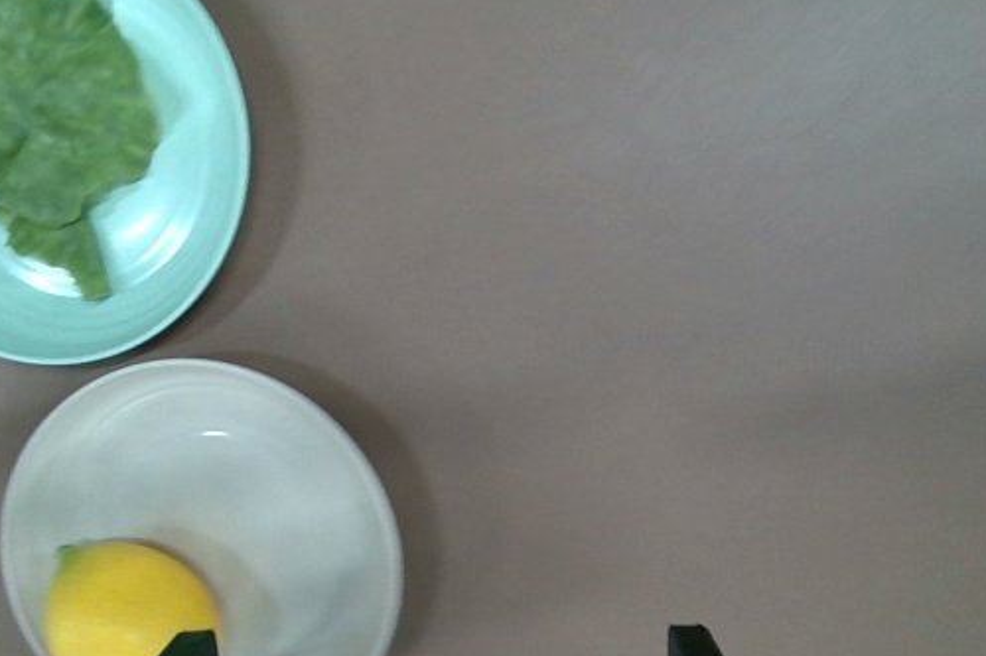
fingers to the lettuce @ (x=50, y=119) how far
A: 32 centimetres
B: 61 centimetres
A

With 30 centimetres more along my pointing direction, would I still be short of the lemon @ (x=121, y=593)?
A: No
B: Yes
A

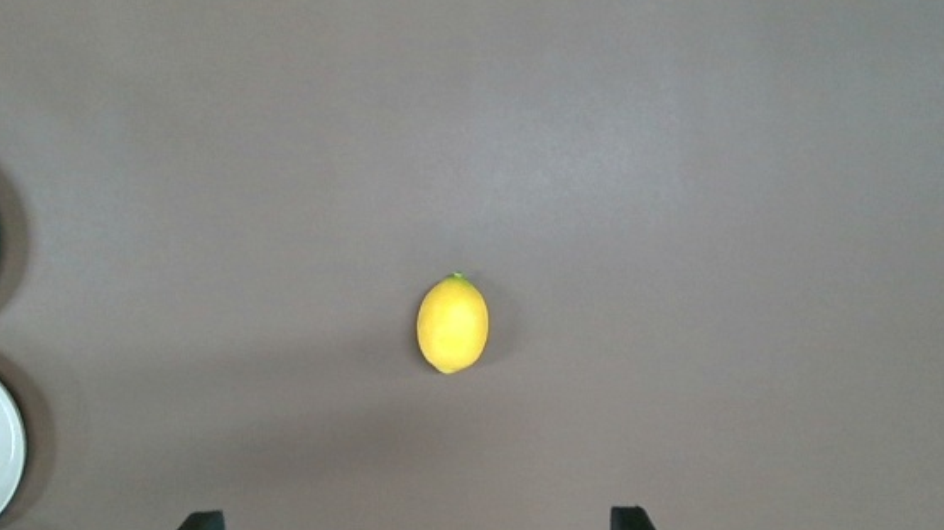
fingers to the lemon @ (x=453, y=313) how far
A: 22 centimetres
B: 78 centimetres
C: 42 centimetres
D: 12 centimetres
C

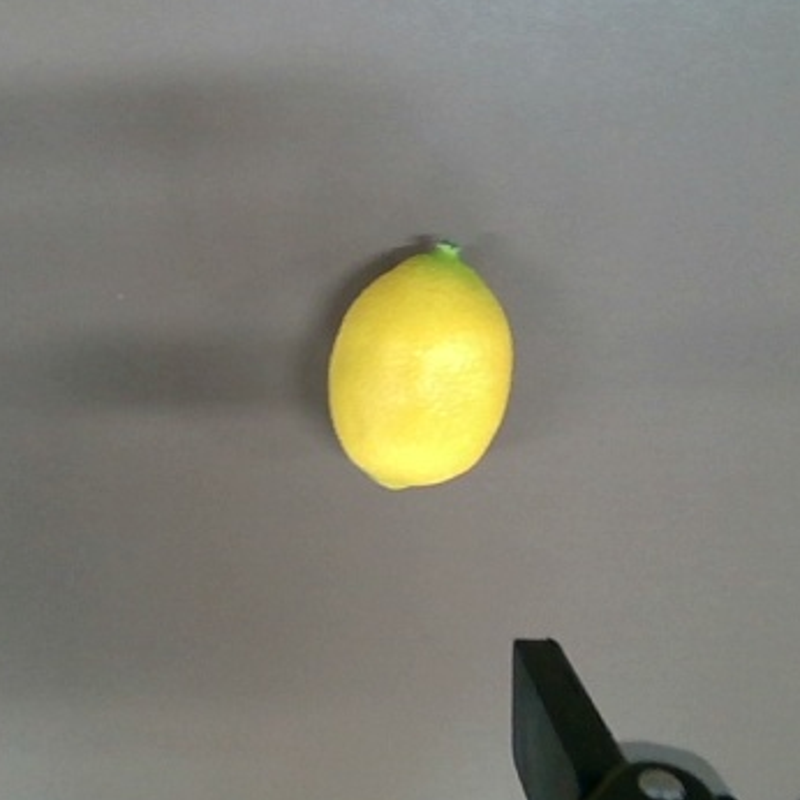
fingers to the lemon @ (x=421, y=354) how far
A: 3 centimetres
B: 14 centimetres
C: 7 centimetres
D: 2 centimetres
B

